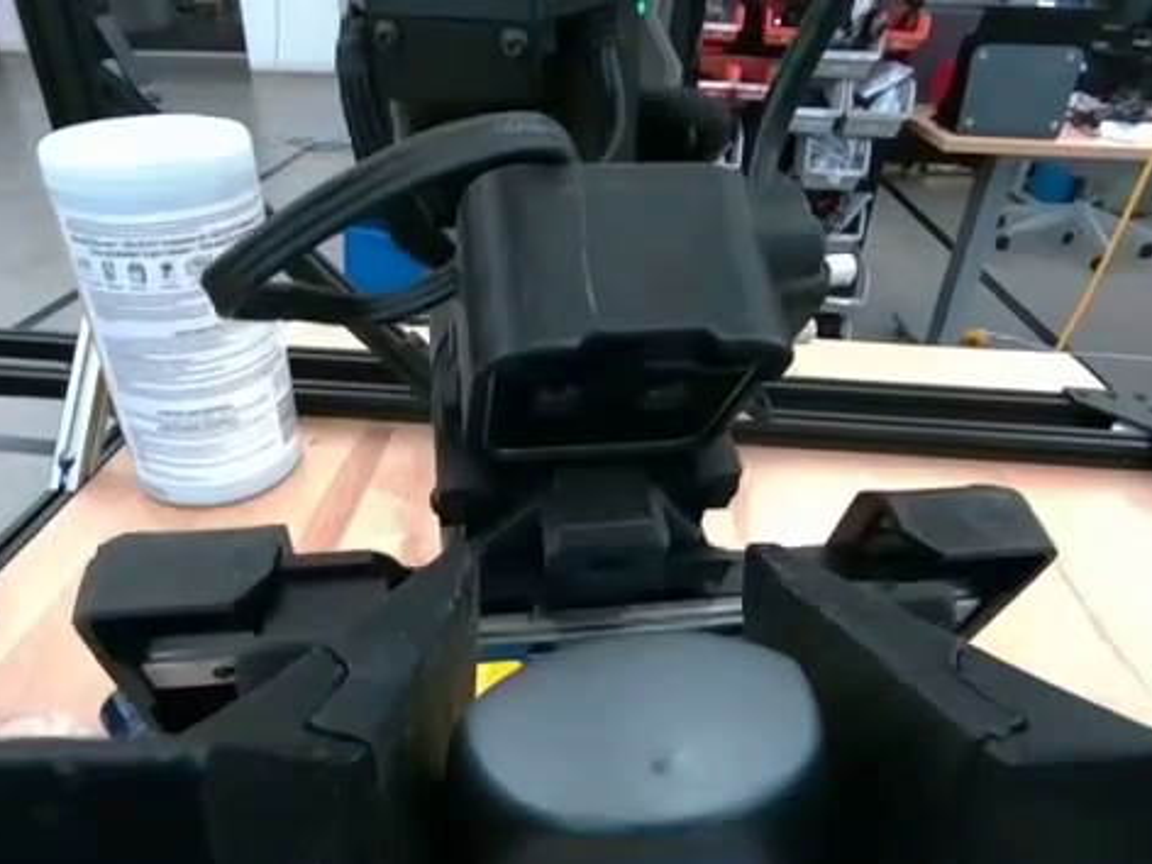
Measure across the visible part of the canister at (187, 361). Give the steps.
Actual span ≈ 22.6 cm
Endpoints: (138, 117), (216, 505)
Span in pixels = √((216 - 138)² + (505 - 117)²) = 396 px
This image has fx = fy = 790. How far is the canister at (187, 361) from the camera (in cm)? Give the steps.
Distance = focal length × actual span / span in pixels = 790 × 22.6 / 396 = 45.1 cm
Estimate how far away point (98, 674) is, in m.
0.379
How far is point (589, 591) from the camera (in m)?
0.155
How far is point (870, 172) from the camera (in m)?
1.975
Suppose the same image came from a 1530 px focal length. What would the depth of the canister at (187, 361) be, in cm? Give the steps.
Distance = focal length × actual span / span in pixels = 1530 × 22.6 / 396 = 87.3 cm
